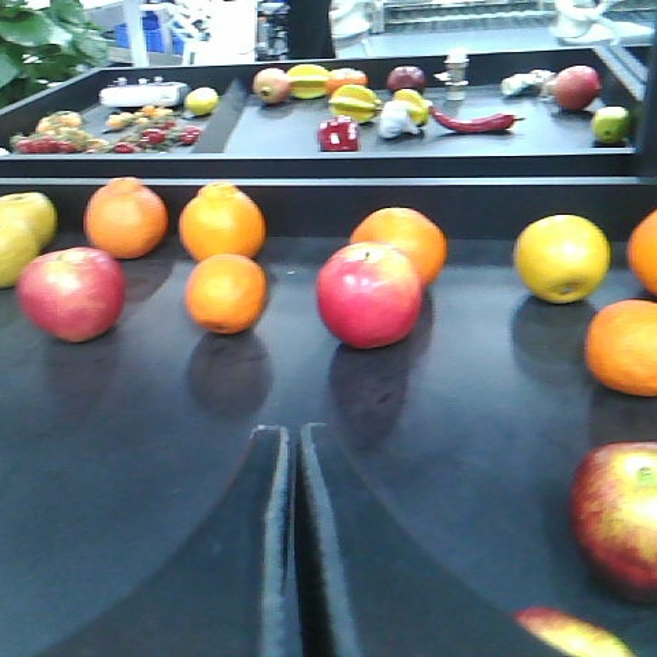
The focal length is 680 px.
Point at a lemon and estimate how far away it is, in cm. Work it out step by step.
Pixel: (560, 252)
Endpoints: (561, 214), (561, 303)
Size in pixels = 303 - 214 = 89 px
Physical size ≈ 8.5 cm
Distance from the camera = focal length · physical size / size in pixels = 680 · 8.5 / 89 = 64.9 cm
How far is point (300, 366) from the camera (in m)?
0.611
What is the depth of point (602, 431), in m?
0.504
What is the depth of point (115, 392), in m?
0.596
